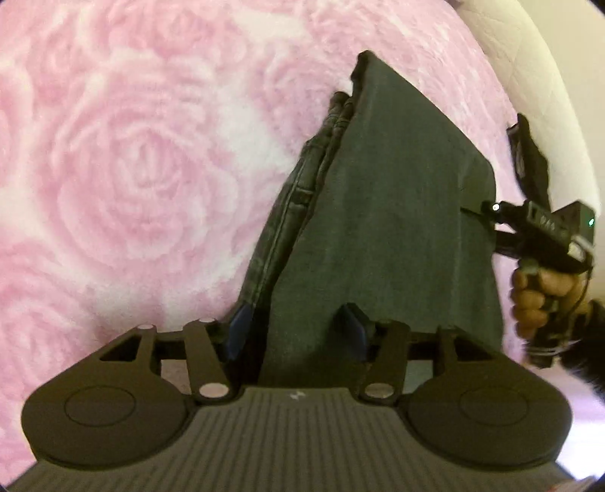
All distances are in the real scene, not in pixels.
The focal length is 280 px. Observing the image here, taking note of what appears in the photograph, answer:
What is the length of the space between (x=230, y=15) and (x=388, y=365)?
224mm

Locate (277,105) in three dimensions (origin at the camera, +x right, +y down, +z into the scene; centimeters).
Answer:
(-1.3, -8.5, 15.8)

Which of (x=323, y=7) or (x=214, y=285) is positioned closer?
(x=214, y=285)

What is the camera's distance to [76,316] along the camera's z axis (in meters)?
0.092

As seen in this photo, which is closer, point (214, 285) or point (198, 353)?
point (198, 353)

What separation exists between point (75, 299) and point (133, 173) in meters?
0.063

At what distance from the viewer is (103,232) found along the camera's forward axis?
103 mm

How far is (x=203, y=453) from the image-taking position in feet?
0.135

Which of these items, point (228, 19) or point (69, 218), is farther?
point (228, 19)

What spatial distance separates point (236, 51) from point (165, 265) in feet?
0.454

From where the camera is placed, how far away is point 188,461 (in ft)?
0.126

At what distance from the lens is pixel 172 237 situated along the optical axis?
0.119 m

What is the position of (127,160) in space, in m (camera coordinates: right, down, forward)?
(-0.080, -0.040, 0.112)

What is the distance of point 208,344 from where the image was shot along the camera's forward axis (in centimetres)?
8.2

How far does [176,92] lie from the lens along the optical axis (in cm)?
12.6

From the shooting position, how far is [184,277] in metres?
0.120

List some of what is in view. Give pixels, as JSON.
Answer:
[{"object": "folded dark jeans", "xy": [378, 227]}]

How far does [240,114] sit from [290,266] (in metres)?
0.088
